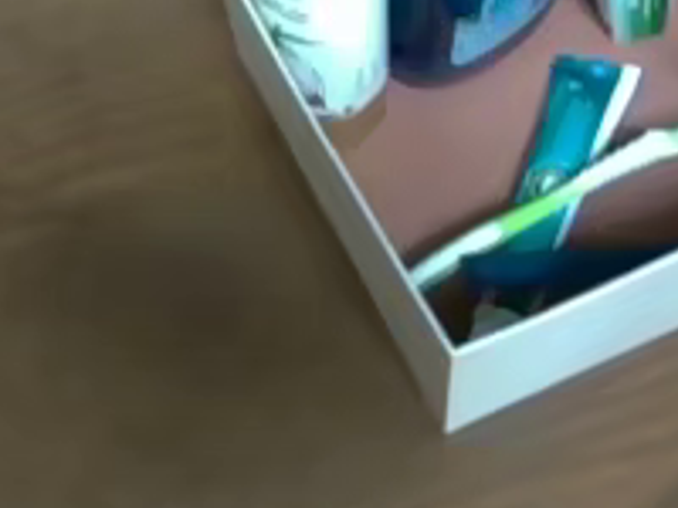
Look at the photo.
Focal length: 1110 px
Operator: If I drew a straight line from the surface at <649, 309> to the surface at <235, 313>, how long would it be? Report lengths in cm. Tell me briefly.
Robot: Close to 15.3 cm.
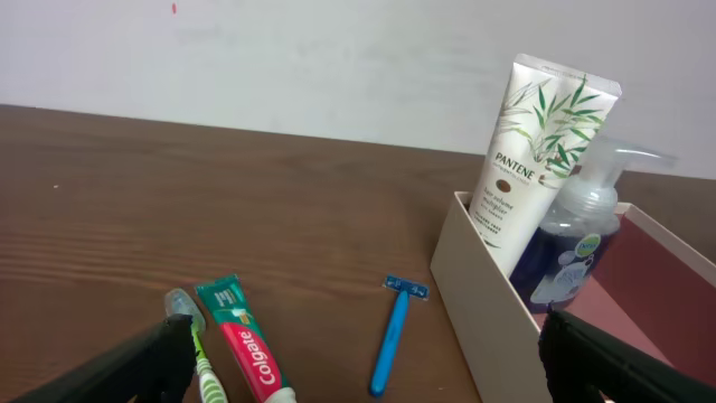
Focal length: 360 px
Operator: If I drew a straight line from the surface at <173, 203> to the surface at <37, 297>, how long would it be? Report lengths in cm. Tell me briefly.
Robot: Close to 14.9 cm.
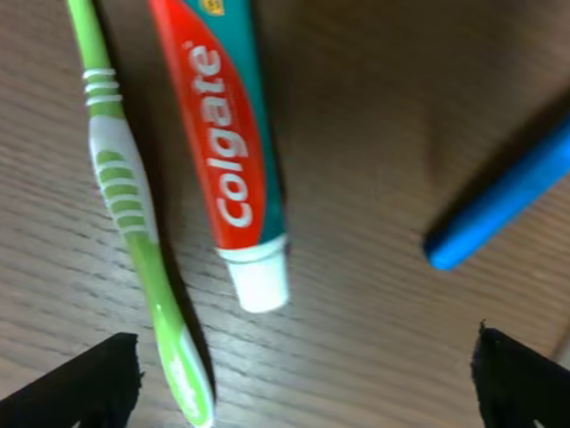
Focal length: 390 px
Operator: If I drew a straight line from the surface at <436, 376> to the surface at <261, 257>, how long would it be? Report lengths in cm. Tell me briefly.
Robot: Close to 10.0 cm.
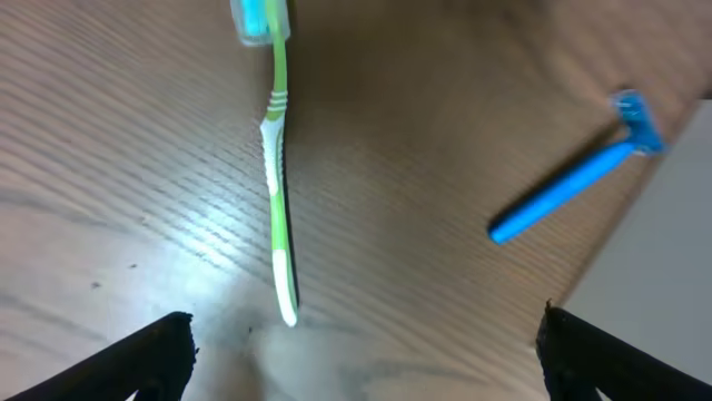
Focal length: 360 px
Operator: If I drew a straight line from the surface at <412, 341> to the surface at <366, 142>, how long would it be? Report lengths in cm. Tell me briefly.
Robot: Close to 13.4 cm.
